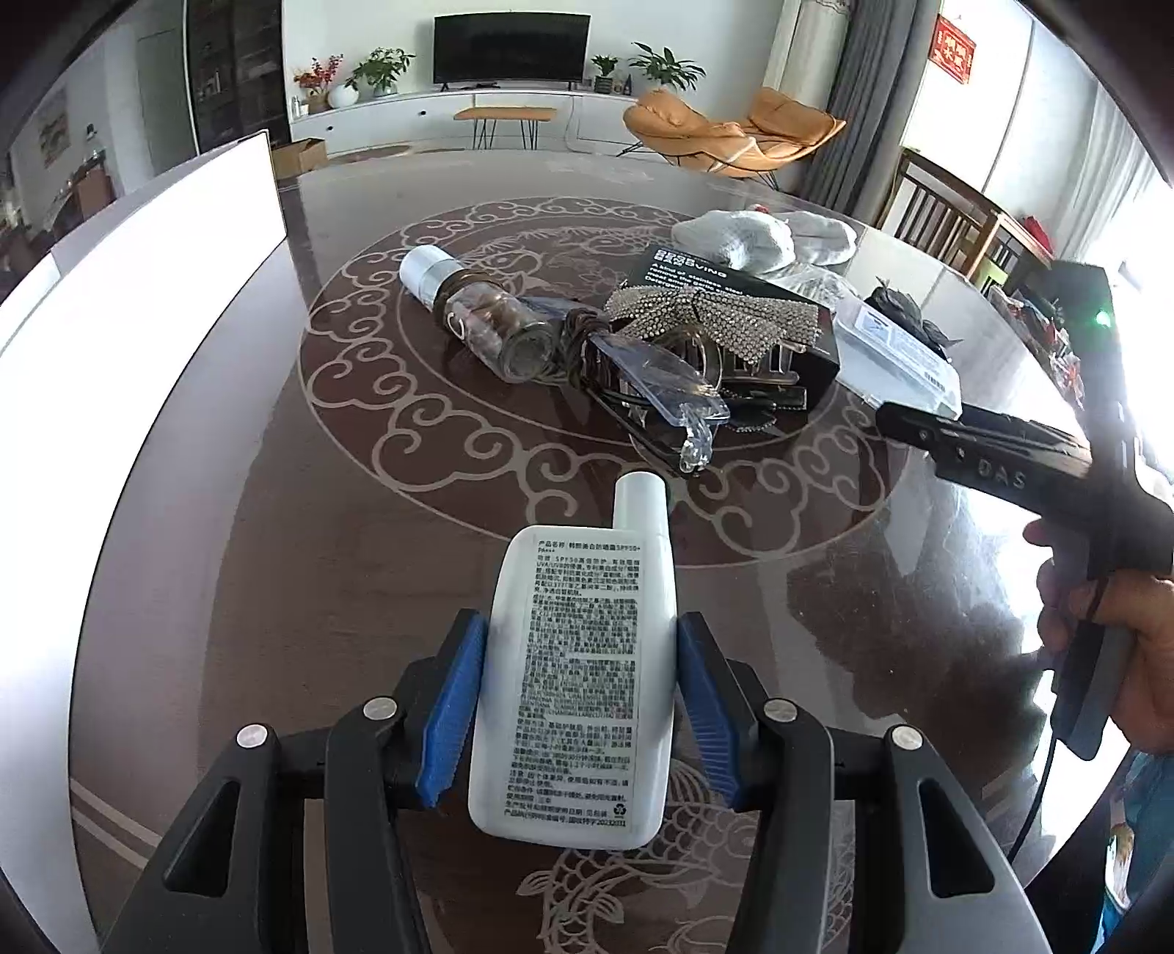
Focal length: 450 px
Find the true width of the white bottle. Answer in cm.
4.6 cm, roughly.
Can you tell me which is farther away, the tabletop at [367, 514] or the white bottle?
The tabletop, I'd say.
